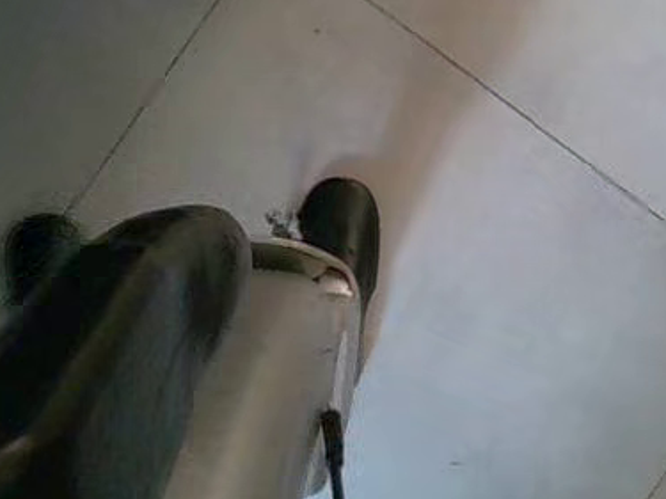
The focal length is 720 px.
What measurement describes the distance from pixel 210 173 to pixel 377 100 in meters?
0.159

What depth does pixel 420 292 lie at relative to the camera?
63.8 centimetres

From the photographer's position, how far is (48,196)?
66.2 cm

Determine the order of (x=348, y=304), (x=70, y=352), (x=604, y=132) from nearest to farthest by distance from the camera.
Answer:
(x=70, y=352) → (x=348, y=304) → (x=604, y=132)

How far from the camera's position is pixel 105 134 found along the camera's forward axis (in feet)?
2.110

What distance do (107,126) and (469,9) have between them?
1.074 feet

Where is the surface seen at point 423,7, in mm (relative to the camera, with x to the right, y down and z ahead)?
(76, -205, 592)

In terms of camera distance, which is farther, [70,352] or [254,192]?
[254,192]

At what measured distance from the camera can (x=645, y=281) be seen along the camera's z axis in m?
0.611

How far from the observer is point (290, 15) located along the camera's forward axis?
607 mm

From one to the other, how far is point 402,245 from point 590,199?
0.169m

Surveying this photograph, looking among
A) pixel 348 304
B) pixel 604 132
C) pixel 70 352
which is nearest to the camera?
pixel 70 352

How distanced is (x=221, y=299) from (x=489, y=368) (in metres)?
0.576

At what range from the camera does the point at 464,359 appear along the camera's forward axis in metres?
0.644

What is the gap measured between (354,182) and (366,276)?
0.282ft

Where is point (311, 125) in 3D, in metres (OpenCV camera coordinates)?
(-0.018, -0.107, 0.622)

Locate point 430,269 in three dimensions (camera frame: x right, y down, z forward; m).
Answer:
(0.086, 0.017, 0.633)

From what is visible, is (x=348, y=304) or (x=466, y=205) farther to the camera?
(x=466, y=205)

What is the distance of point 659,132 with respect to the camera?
586 mm

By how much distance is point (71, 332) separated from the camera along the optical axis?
7.1cm

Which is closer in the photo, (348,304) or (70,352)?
(70,352)

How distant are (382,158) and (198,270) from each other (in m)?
0.546

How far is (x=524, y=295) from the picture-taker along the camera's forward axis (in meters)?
0.626
